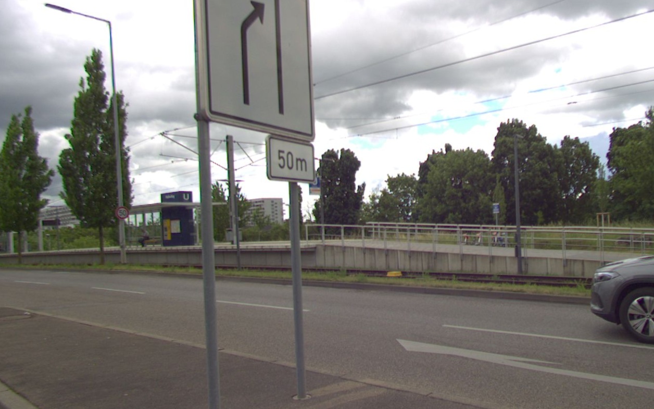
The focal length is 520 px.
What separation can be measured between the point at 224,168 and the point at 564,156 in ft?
95.9

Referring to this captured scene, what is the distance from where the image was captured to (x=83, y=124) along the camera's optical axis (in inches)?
1070

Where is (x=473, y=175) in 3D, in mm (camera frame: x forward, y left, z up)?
(42583, -12277, 2372)

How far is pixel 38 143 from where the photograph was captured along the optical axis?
1427 inches

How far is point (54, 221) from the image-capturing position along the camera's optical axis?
57.1 metres

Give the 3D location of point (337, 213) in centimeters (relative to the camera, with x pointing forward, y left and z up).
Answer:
(5750, -128, -94)

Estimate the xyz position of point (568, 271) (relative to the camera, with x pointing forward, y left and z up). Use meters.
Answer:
(16.16, -7.91, -2.10)

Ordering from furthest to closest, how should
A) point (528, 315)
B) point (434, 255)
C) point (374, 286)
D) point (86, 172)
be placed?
point (86, 172) → point (434, 255) → point (374, 286) → point (528, 315)

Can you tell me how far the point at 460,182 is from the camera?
42791 millimetres

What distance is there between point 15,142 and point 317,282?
28.5 m

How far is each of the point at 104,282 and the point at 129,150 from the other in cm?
1159

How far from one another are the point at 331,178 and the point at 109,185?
33157 mm

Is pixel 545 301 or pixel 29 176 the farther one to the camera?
pixel 29 176

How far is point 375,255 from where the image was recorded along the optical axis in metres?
21.8

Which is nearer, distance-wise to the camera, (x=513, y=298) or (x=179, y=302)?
(x=513, y=298)

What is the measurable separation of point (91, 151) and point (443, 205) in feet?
92.7

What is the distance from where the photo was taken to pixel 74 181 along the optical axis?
26.7m

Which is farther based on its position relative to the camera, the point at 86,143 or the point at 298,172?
the point at 86,143

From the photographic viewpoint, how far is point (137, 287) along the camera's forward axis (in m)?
16.4

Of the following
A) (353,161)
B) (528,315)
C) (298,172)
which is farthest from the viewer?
(353,161)

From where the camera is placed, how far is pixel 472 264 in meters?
18.6

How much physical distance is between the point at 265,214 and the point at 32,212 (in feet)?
71.5

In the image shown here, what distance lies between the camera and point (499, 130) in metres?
44.8
